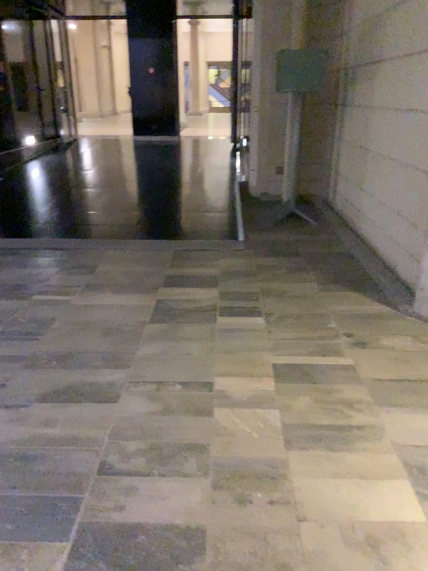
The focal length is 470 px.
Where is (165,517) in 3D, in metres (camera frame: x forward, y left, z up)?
(1.65, 0.17, -0.83)

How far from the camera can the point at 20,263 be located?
13.8 ft

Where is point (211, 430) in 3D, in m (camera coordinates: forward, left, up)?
(2.07, 0.01, -0.66)

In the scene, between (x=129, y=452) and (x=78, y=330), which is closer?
(x=129, y=452)

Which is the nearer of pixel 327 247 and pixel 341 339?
pixel 341 339

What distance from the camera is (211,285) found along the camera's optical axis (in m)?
3.63

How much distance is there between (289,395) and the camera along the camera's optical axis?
2.31 metres

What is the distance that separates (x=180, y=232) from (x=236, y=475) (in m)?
3.38

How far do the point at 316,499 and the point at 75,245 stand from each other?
364 centimetres

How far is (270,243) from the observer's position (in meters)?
4.67

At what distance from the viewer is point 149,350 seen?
2.72 m

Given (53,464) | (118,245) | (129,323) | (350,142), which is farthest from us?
(350,142)

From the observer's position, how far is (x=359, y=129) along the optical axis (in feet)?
15.6

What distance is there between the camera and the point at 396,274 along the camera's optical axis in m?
3.78

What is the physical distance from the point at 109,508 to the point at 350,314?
6.69ft

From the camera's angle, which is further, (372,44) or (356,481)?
(372,44)

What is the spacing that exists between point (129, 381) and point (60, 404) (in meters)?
0.35

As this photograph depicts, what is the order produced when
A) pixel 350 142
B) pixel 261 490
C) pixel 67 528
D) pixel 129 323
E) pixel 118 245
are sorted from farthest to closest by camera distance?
1. pixel 350 142
2. pixel 118 245
3. pixel 129 323
4. pixel 261 490
5. pixel 67 528

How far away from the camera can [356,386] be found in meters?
2.38

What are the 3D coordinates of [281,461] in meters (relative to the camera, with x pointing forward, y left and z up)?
(1.89, -0.27, -0.73)

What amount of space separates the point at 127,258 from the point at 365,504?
3.04 meters

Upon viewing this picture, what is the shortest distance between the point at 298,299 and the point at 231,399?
130 centimetres

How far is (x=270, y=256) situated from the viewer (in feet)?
14.1
